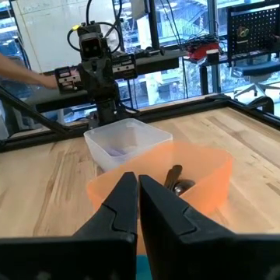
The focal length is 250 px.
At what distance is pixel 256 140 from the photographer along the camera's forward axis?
55.1 centimetres

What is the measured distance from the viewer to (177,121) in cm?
73.8

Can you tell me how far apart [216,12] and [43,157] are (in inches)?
141.92

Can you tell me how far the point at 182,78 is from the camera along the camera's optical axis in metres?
3.159

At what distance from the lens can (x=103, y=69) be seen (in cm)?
54.0

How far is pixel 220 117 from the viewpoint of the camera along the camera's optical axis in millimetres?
710

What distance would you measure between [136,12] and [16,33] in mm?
2410

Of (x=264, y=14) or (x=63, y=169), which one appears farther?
(x=264, y=14)

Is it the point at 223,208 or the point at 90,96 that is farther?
the point at 90,96

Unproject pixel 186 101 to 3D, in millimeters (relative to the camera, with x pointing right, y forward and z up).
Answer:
(156, 879, 131)

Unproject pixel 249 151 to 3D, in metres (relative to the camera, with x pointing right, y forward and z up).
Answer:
(0.212, 0.512, -0.022)

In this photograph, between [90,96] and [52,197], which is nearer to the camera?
[52,197]

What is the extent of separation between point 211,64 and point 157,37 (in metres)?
1.175

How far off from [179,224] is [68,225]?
35.1cm

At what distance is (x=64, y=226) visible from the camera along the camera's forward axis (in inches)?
14.77

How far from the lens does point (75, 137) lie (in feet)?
2.456

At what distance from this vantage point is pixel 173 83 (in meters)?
3.216
